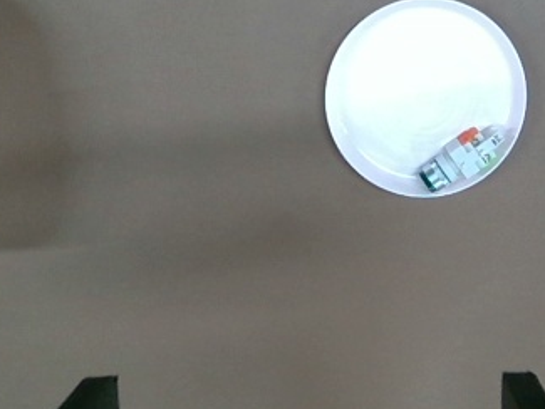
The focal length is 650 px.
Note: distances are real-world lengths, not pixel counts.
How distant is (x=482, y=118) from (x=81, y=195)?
39.8 centimetres

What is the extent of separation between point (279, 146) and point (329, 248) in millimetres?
113

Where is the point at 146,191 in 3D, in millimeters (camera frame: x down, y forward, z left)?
(-14, 659, 121)

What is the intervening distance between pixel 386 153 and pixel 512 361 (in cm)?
25.3

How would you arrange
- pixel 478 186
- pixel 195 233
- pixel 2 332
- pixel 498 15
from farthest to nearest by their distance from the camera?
1. pixel 2 332
2. pixel 195 233
3. pixel 478 186
4. pixel 498 15

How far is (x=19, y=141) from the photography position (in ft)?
2.178

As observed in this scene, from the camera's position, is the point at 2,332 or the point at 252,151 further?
the point at 2,332

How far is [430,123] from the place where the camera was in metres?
0.594

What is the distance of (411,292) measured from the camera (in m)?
0.647

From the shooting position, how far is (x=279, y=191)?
25.16 inches

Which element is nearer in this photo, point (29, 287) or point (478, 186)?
point (478, 186)

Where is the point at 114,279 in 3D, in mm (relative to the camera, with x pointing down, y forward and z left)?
(74, 689, 157)

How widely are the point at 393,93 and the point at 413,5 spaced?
0.082 metres

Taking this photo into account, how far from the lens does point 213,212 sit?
654mm

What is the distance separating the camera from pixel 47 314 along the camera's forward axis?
710 millimetres

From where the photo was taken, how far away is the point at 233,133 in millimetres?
630

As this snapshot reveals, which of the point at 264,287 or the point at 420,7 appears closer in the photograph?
the point at 420,7

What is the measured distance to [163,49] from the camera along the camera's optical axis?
0.618 m

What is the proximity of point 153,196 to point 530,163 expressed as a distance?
368mm

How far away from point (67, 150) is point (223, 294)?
20.9 cm

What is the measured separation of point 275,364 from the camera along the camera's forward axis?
69.0 cm

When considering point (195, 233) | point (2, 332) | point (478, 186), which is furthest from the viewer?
point (2, 332)

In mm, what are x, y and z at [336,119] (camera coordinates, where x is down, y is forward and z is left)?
(-79, 599, -60)
